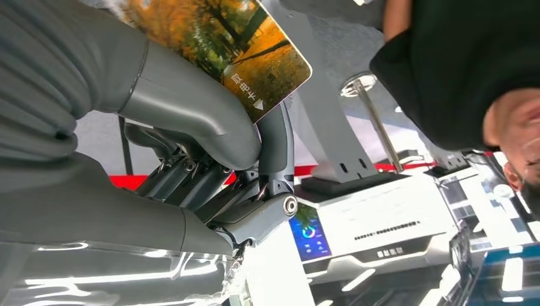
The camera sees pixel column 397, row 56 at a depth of 650 mm.
